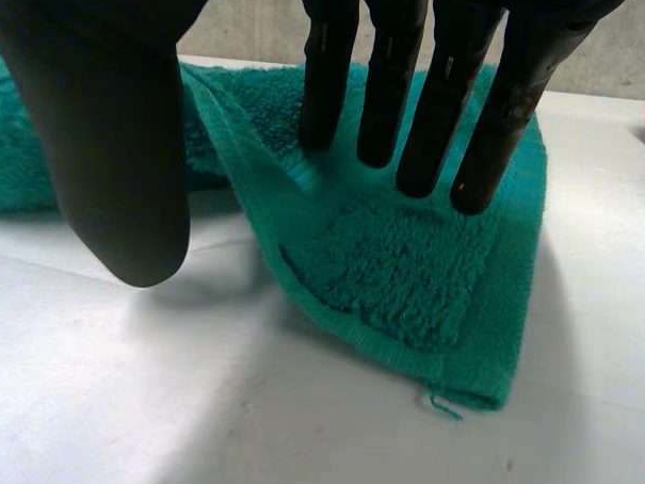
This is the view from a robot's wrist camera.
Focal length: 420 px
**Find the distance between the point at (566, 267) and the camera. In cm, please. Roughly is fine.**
14cm.

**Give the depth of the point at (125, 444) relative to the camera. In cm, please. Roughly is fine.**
8cm.

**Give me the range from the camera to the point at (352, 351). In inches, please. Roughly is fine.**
4in.

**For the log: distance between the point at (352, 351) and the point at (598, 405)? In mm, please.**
54mm.

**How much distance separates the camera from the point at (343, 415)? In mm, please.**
84mm.

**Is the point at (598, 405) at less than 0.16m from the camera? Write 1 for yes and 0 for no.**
1

